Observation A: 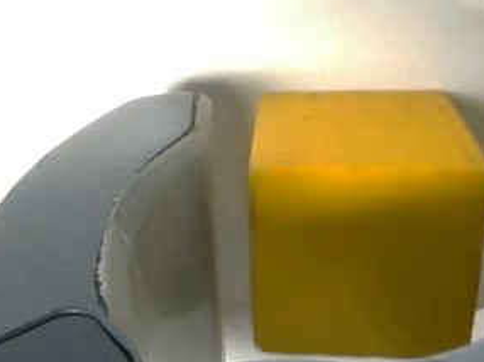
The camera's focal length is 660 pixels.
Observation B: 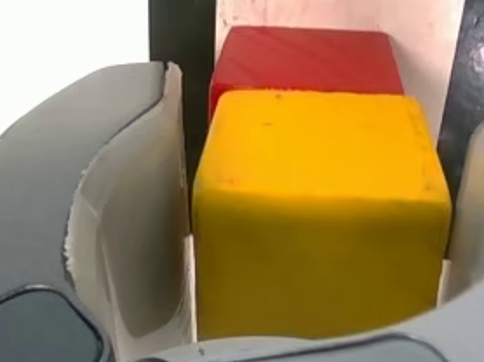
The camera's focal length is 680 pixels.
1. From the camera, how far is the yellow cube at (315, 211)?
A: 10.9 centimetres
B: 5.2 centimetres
A: 10.9 centimetres
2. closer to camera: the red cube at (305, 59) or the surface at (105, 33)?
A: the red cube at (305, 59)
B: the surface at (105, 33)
A: the red cube at (305, 59)
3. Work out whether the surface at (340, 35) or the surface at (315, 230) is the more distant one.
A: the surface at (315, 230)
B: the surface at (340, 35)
B: the surface at (340, 35)
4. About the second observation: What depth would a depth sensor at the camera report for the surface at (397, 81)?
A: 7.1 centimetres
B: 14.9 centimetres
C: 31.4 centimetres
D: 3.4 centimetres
B: 14.9 centimetres
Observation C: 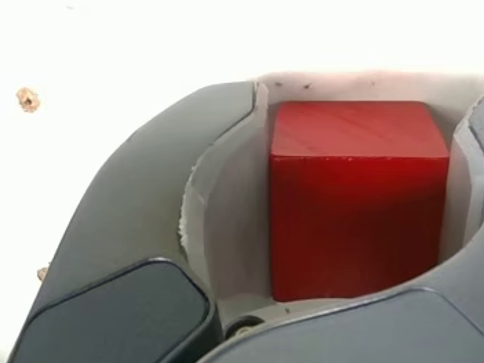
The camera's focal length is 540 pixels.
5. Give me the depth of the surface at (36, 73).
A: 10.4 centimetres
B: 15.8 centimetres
B: 15.8 centimetres
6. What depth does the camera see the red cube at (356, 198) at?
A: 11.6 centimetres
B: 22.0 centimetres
A: 11.6 centimetres
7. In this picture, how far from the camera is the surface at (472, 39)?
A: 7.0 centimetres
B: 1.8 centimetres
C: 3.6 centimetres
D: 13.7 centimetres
D: 13.7 centimetres
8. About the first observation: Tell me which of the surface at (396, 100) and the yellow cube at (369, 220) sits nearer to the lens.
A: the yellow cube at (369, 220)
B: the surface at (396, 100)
A: the yellow cube at (369, 220)
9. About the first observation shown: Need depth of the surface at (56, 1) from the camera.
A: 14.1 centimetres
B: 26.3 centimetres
A: 14.1 centimetres
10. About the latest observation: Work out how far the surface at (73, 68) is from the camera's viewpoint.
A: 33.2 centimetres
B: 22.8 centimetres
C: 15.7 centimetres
C: 15.7 centimetres
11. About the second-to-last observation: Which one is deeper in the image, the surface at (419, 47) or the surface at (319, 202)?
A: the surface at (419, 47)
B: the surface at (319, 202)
A: the surface at (419, 47)
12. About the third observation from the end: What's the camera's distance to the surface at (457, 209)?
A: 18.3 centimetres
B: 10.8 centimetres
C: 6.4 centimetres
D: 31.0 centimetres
B: 10.8 centimetres
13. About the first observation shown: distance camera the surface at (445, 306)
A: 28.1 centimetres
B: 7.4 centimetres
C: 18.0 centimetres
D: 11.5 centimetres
D: 11.5 centimetres
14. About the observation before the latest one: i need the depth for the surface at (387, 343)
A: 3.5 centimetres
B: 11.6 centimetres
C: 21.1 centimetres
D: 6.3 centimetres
D: 6.3 centimetres
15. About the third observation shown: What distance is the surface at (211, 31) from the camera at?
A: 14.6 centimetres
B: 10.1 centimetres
A: 14.6 centimetres
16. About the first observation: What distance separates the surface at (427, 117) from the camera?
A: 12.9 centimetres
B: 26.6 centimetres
A: 12.9 centimetres
